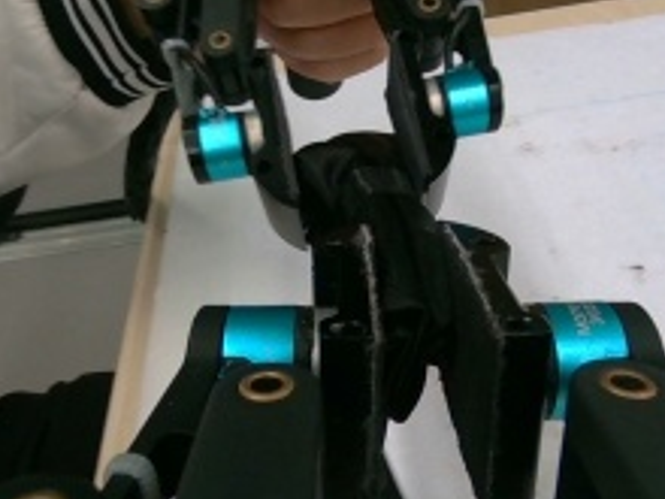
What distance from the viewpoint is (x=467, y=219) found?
39.0cm

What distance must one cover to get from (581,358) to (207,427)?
48mm

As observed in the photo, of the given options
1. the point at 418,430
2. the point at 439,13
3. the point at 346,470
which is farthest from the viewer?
the point at 418,430

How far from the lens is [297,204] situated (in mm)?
147

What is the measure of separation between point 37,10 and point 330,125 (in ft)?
0.816

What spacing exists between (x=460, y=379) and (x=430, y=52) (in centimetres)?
9.6

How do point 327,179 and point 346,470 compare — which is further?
point 327,179

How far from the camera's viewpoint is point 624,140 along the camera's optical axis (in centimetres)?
43.4

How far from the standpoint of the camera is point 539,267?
0.351 m

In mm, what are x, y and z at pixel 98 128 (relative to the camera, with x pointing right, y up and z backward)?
(-114, 59, -322)

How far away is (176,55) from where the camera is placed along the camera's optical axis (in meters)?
0.160

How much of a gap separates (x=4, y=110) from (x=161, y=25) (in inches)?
7.23

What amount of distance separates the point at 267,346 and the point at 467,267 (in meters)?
0.033

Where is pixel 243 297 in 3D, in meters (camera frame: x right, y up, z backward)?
(-0.049, -0.027, -0.366)

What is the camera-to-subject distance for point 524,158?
431 mm

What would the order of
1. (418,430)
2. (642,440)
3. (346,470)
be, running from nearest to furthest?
1. (642,440)
2. (346,470)
3. (418,430)

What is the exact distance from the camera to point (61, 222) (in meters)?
1.619

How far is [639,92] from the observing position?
47.9 cm

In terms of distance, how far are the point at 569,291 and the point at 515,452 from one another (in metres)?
0.271

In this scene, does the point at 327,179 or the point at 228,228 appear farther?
the point at 228,228

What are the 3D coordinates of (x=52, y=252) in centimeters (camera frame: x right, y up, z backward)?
(-68.2, -0.8, -160.6)

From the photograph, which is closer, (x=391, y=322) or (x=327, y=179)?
(x=391, y=322)

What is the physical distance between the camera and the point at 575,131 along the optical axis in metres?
0.448
